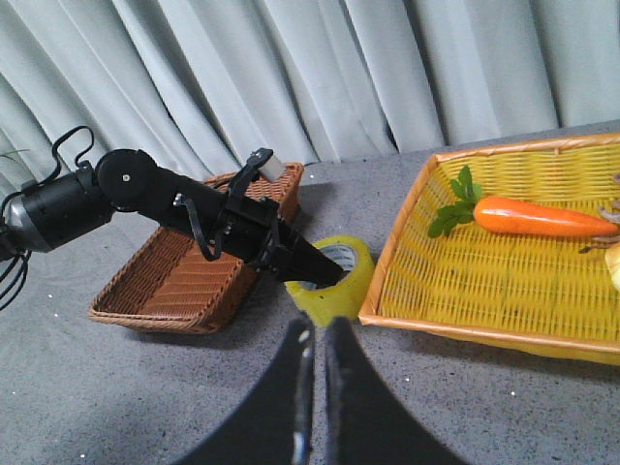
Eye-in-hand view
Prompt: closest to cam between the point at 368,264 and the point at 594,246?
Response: the point at 594,246

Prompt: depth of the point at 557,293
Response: 0.461 meters

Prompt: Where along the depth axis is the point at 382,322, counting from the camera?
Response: 0.443 meters

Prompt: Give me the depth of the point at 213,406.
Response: 0.541 meters

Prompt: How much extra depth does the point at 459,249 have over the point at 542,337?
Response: 0.197 meters

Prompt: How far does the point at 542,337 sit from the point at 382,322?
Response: 0.136 meters

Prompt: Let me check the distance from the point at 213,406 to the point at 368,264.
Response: 0.238 meters

